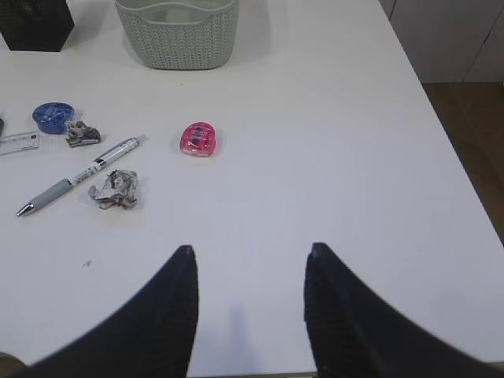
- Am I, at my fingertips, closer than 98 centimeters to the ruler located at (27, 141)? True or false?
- true
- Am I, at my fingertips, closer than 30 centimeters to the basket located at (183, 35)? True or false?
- false
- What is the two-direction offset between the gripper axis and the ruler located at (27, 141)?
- left 24.0 centimeters, down 7.1 centimeters
